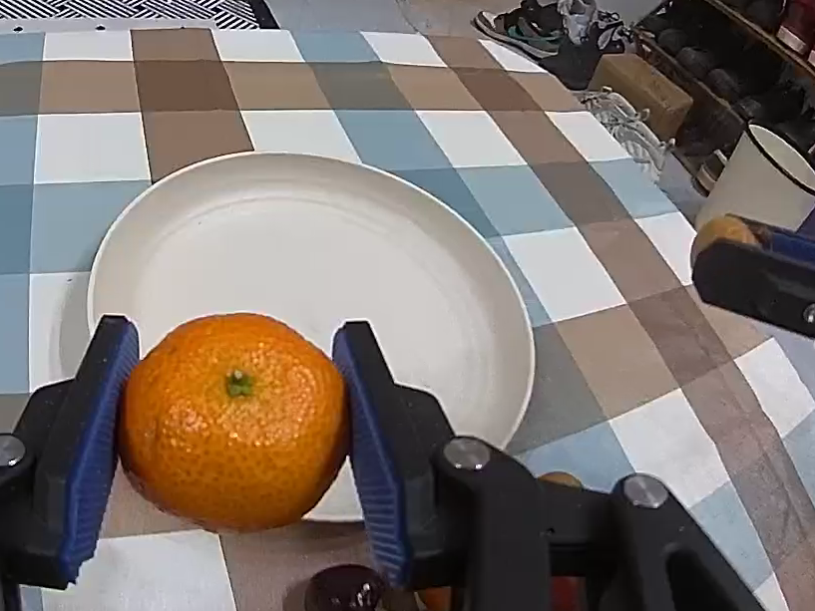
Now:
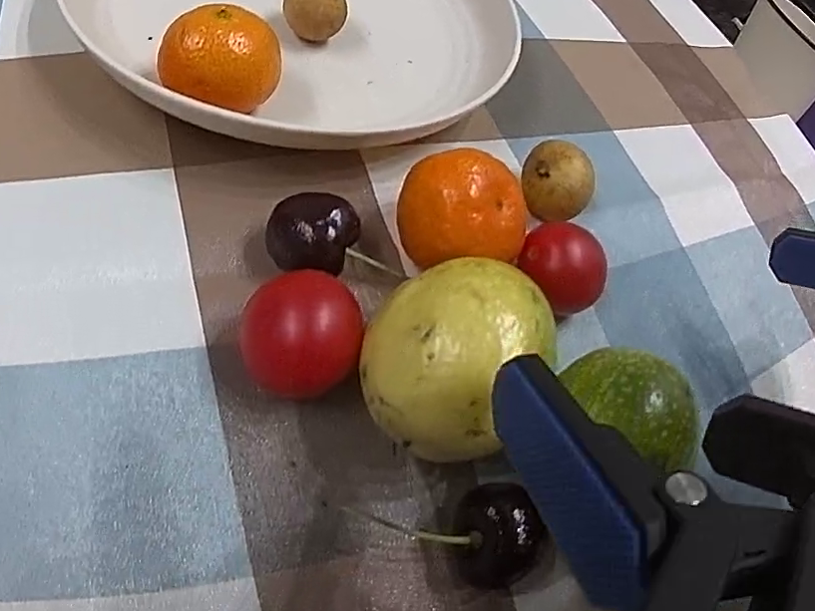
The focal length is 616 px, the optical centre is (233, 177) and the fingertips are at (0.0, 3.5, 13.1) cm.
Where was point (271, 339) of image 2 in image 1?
out of view
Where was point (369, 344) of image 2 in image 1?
out of view
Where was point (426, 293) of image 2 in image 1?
out of view
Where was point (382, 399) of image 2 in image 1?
out of view
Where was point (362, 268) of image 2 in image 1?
out of view
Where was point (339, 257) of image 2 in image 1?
out of view
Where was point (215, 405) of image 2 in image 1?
out of view
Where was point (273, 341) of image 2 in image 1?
out of view
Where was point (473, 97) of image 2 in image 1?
[492, 433]
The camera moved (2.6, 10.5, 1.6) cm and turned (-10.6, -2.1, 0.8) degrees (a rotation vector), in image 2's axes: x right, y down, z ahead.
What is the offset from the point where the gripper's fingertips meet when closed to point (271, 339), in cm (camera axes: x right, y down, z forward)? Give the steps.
In image 1: out of view, so can't triangulate
Depth: about 16.5 cm
Right of the camera: about 1.1 cm
Down from the camera: about 4.5 cm
Offset = (right, down, depth) - fingertips = (1.1, 4.5, 16.5) - (0.0, 3.5, 13.1) = (1.1, 1.0, 3.4) cm
Between the fingers? no
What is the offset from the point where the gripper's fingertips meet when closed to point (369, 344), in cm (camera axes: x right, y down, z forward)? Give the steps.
In image 1: out of view, so can't triangulate
Depth: about 15.9 cm
Right of the camera: about 3.7 cm
Down from the camera: about 4.5 cm
Offset = (right, down, depth) - fingertips = (3.7, 4.5, 15.9) - (0.0, 3.5, 13.1) = (3.7, 1.0, 2.8) cm
Between the fingers? no
